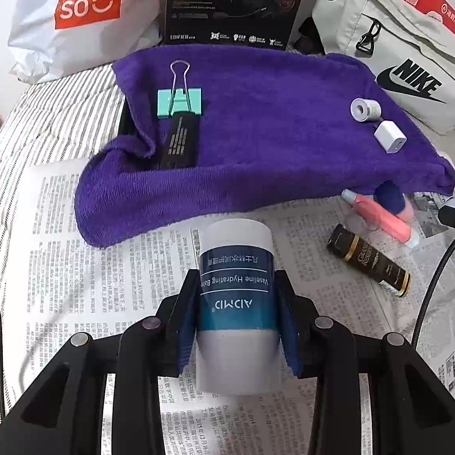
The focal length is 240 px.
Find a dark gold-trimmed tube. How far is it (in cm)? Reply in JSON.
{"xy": [367, 263], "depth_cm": 15.7}
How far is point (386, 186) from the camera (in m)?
0.19
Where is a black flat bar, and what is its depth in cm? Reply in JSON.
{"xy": [179, 143], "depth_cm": 17.5}
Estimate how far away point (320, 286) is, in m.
0.15
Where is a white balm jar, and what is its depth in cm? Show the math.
Pixel: (236, 296)
Edges: (198, 306), (277, 306)
Span in pixels = 277 - 198 = 79 px
Real span ≈ 3.1 cm
Depth = focal length * real span / span in pixels = 240 * 3.1 / 79 = 9.4 cm
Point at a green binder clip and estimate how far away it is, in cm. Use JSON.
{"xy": [180, 102], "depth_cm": 20.5}
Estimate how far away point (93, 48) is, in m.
0.22
